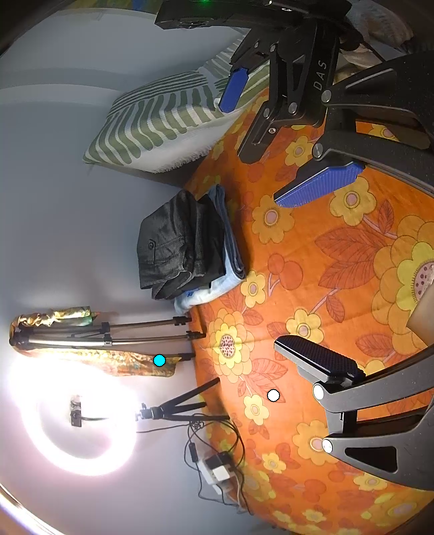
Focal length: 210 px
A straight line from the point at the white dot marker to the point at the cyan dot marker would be 0.30 meters long.
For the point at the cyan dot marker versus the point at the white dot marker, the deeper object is the point at the cyan dot marker.
